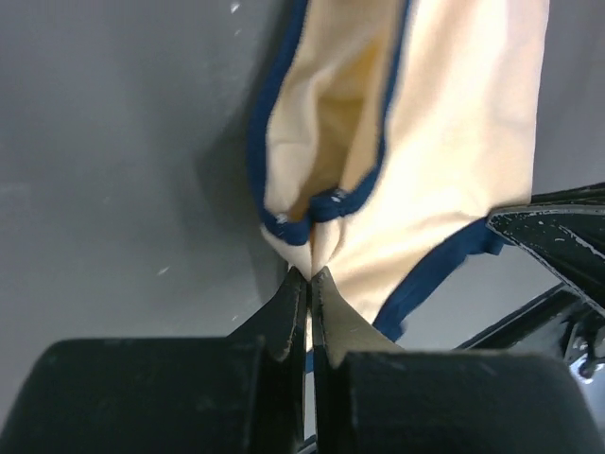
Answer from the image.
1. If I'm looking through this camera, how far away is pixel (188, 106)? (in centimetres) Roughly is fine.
12 centimetres
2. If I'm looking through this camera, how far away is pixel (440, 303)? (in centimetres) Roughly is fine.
24 centimetres
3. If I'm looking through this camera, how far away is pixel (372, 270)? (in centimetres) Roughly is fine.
17 centimetres
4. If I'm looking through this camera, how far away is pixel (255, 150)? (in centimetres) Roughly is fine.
13 centimetres
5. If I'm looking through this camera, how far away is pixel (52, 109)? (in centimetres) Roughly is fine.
10 centimetres
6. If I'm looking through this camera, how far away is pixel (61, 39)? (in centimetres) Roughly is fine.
10 centimetres
